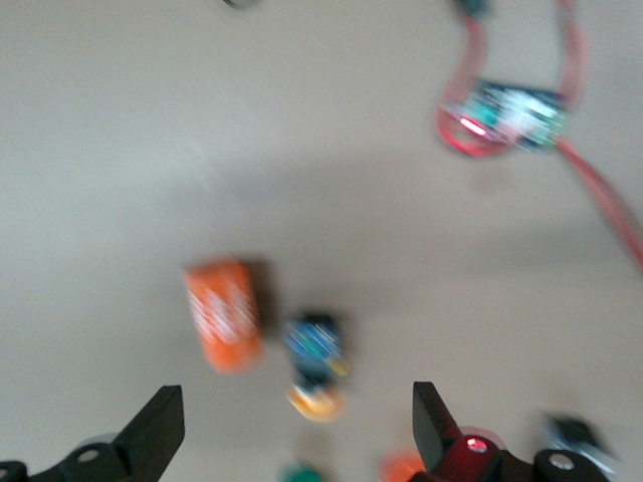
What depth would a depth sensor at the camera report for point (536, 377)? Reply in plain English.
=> 28.9 cm from the camera.
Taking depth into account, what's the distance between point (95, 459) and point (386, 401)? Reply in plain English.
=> That's roughly 26.5 cm.
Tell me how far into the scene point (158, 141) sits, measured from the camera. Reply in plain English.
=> Its depth is about 30.7 cm.
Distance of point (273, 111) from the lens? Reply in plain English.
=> 27.7 cm.
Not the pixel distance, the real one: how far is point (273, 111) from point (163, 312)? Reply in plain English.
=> That's roughly 21.0 cm.
